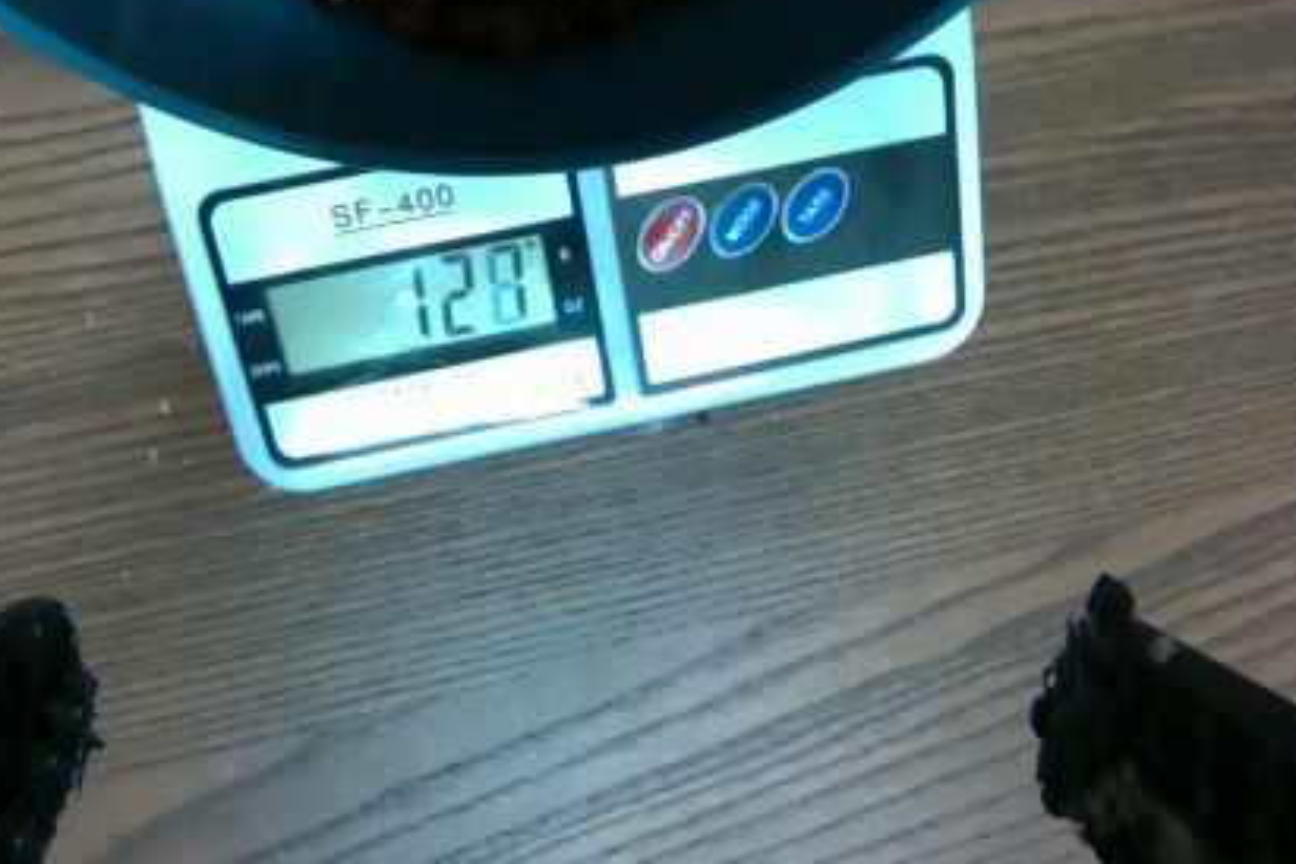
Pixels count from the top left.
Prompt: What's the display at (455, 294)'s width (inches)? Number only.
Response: 0.7

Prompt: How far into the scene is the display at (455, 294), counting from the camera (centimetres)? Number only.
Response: 19.5

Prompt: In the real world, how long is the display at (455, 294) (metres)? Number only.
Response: 0.051

